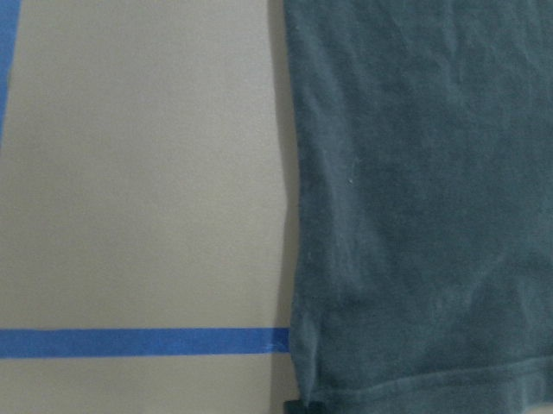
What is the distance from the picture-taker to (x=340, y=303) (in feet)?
0.541

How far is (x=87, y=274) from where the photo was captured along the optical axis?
0.143 metres

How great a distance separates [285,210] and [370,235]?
38mm

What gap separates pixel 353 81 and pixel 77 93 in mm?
113

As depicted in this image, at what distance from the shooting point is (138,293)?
0.483 feet

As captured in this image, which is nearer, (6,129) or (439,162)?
(6,129)

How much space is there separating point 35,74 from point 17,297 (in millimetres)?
80

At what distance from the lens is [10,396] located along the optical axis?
0.435 feet

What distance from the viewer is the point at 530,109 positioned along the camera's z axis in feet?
0.668

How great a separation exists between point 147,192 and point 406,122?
11.7 centimetres

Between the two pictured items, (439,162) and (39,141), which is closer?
(39,141)

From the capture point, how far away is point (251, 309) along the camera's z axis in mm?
157

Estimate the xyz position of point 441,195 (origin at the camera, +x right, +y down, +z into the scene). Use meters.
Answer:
(0.075, -0.006, 0.183)

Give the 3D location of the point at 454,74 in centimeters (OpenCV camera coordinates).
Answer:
(8.5, -6.5, 19.3)

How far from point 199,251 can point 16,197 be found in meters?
0.066

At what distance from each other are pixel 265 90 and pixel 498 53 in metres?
0.125

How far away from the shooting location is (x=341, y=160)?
0.565ft

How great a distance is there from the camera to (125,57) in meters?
0.156

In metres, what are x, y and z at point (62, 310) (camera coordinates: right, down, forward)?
(-0.075, 0.035, 0.140)

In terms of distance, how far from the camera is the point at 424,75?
18.9 centimetres
